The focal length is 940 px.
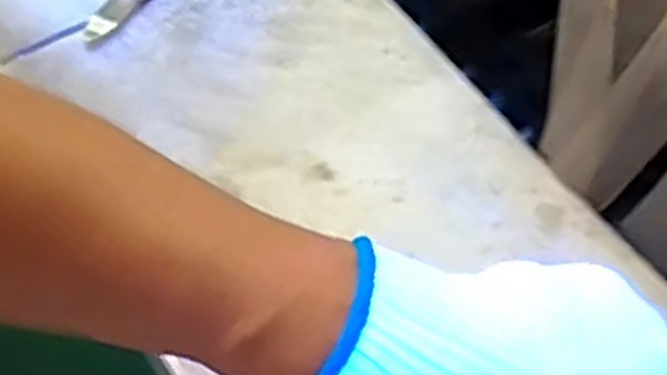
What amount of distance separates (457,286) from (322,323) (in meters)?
0.050

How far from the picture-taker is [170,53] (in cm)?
73.8

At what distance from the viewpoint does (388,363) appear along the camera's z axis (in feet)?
0.857

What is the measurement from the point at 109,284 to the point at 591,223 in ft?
1.504

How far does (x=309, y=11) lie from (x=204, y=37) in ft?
0.295

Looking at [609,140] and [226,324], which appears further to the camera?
[609,140]

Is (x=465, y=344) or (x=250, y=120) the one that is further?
(x=250, y=120)

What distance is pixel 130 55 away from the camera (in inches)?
28.69

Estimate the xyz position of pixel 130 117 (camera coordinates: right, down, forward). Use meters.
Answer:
(-0.151, -0.052, 0.690)

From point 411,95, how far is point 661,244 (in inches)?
8.30

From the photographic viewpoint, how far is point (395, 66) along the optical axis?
739mm

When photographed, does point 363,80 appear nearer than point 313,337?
No

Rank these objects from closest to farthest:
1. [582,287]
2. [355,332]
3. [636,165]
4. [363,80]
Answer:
1. [355,332]
2. [582,287]
3. [636,165]
4. [363,80]

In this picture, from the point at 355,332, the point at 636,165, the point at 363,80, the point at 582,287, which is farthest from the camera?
the point at 363,80

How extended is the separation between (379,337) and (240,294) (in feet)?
0.136

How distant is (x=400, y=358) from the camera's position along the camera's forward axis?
26.3 centimetres

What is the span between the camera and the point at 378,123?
70.5 cm

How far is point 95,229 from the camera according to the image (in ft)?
0.903

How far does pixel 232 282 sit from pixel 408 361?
5.5 cm

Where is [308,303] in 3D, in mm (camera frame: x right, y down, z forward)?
(-7, 33, 270)

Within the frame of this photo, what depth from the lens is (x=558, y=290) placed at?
0.301m

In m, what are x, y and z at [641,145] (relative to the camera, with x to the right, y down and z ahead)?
(0.199, -0.027, 0.615)

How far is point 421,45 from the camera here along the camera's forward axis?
75.5 cm
